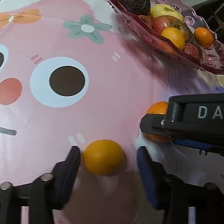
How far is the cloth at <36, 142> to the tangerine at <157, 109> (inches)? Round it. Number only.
5
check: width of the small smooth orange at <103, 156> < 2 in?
yes
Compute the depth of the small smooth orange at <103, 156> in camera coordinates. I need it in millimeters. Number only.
113
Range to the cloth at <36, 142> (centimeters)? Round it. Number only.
13
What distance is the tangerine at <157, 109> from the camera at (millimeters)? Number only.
143
